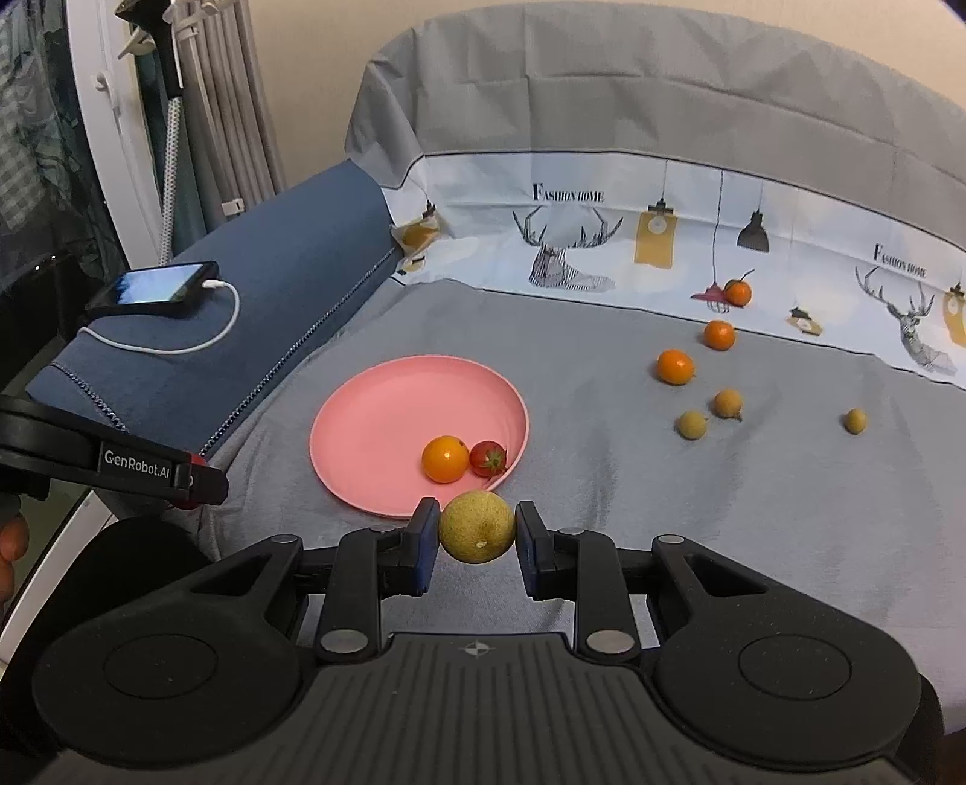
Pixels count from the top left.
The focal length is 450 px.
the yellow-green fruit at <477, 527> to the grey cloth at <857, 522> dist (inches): 15.3
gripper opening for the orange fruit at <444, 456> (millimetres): 39
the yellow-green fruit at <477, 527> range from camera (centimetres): 12.9
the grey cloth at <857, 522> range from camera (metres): 0.294
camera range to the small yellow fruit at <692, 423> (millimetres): 390
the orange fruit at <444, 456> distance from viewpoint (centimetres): 36.4
